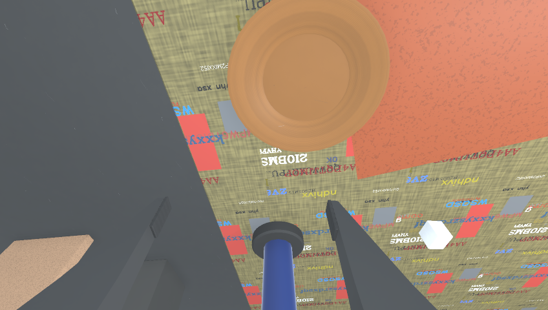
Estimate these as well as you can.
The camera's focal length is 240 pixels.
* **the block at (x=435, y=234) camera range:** 37.5 cm
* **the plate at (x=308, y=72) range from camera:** 25.1 cm
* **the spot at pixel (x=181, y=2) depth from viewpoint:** 21.8 cm
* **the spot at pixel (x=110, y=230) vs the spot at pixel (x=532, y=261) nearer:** the spot at pixel (x=532, y=261)
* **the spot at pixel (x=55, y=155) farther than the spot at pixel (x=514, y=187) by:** 70.6 cm
